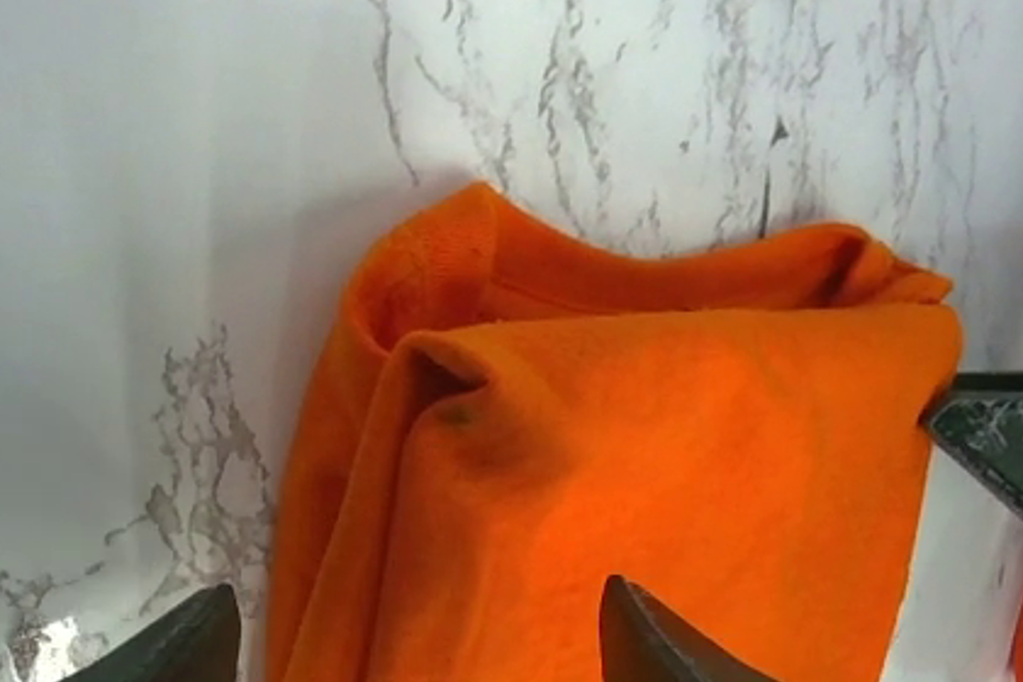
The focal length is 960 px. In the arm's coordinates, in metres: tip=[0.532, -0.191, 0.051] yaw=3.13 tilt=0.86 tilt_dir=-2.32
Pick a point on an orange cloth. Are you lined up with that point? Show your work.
Orange cloth: at (668, 427)
Going straight down, the gripper lands at: (369, 582)
Offset right in the image ≈ 0.059 m
Offset up in the image ≈ 0.021 m
Image right, in the arm's axes = (cos(yaw), sin(yaw)) = (cos(3.13), sin(3.13)) = (-1.000, 0.012)
Image up, in the arm's axes = (-sin(yaw), cos(yaw)) = (-0.012, -1.000)
Move = offset right × image right + offset up × image up = 0.059 × (-1.000, 0.012) + 0.021 × (-0.012, -1.000) = (-0.059, -0.020) m
Goal = tip + move = (0.532, -0.191) + (-0.059, -0.020) = (0.473, -0.211) m
Distance to move = √((-0.059)² + (-0.020)²) = 0.062 m
Lined up (within 0.02 m)? 0.062 ≥ 0.02, so no
